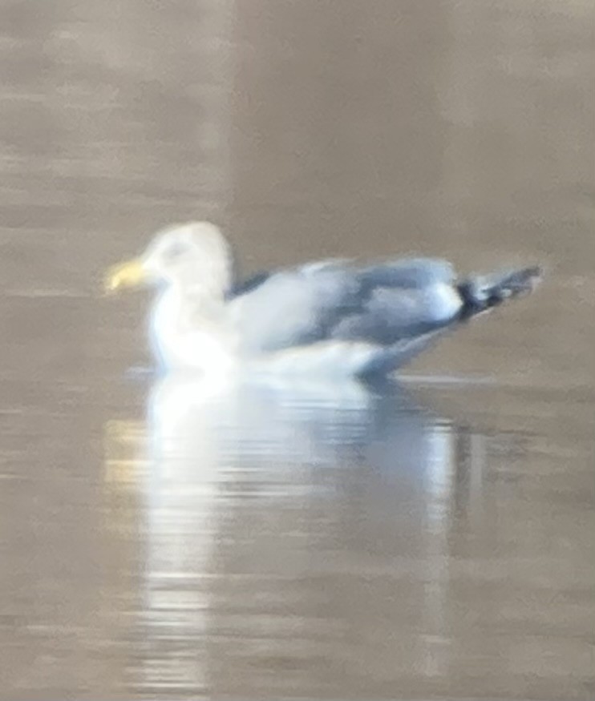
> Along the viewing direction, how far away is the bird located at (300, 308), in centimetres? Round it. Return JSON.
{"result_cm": 253}
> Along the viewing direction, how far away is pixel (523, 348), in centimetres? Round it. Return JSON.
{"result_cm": 260}
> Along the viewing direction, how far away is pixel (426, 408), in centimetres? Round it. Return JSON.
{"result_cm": 254}
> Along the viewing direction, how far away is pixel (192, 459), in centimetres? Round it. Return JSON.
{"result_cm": 246}
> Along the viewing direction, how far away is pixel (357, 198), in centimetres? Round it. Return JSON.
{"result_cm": 273}
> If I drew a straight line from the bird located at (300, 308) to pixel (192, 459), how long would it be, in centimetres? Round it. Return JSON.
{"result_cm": 23}
